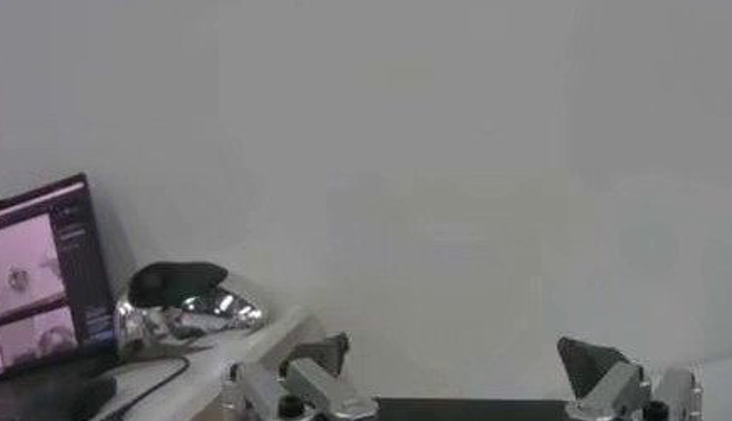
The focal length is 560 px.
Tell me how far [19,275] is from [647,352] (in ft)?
2.803

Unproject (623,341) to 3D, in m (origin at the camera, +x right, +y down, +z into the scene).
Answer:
(0.318, 0.161, 0.649)

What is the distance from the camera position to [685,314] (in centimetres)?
62.3

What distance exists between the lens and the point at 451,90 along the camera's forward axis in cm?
67.0

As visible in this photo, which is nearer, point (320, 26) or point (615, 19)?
point (615, 19)

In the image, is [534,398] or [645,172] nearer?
[645,172]

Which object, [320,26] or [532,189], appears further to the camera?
[320,26]

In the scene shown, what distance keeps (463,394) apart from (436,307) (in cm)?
12.4

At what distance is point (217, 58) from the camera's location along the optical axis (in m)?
0.750

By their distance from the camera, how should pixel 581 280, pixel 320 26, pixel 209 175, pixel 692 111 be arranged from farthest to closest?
pixel 209 175, pixel 320 26, pixel 581 280, pixel 692 111

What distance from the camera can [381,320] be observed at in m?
0.740

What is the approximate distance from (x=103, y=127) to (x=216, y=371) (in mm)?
425

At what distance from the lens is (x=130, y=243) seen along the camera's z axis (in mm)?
829

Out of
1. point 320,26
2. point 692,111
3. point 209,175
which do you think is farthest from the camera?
point 209,175

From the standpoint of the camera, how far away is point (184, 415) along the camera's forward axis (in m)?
0.485

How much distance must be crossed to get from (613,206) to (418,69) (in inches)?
11.38

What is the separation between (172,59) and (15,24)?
0.785ft

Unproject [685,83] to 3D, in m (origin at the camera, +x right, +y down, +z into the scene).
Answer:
(0.366, -0.146, 0.591)

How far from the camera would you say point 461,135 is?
67.4 centimetres

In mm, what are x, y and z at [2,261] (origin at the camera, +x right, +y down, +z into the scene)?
(-508, 73, 848)

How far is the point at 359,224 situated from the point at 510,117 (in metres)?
0.237

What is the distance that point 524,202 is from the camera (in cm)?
66.3

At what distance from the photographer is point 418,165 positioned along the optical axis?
0.695m
